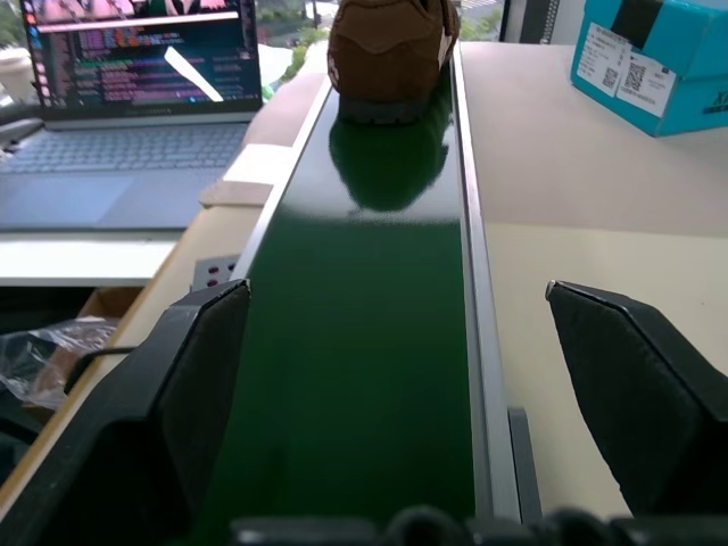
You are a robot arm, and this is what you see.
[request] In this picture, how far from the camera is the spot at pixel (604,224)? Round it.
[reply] ~28 cm
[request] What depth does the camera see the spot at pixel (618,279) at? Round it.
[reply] ~24 cm
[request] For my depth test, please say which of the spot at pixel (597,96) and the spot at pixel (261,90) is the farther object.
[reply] the spot at pixel (261,90)
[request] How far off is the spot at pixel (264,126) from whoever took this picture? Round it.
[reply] ~41 cm
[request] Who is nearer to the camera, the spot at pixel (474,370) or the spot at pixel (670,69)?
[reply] the spot at pixel (474,370)
